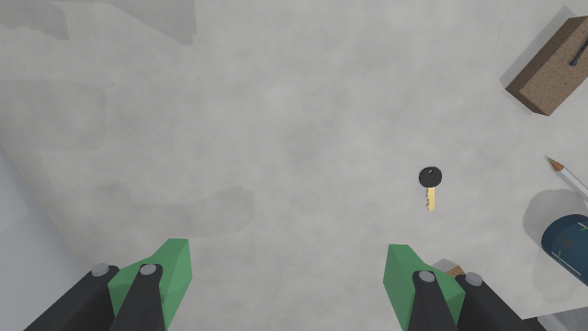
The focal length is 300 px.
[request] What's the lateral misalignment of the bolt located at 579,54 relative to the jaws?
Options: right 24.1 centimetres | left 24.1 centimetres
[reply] right 24.1 centimetres
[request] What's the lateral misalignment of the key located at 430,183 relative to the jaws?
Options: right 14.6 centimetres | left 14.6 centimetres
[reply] right 14.6 centimetres
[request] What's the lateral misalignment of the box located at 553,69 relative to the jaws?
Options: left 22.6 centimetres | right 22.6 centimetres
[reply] right 22.6 centimetres
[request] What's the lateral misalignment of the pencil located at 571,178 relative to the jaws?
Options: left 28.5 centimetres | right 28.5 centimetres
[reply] right 28.5 centimetres
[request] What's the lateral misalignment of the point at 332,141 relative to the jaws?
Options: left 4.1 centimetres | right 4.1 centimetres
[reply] right 4.1 centimetres
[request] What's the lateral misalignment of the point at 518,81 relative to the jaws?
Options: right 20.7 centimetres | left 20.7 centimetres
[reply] right 20.7 centimetres
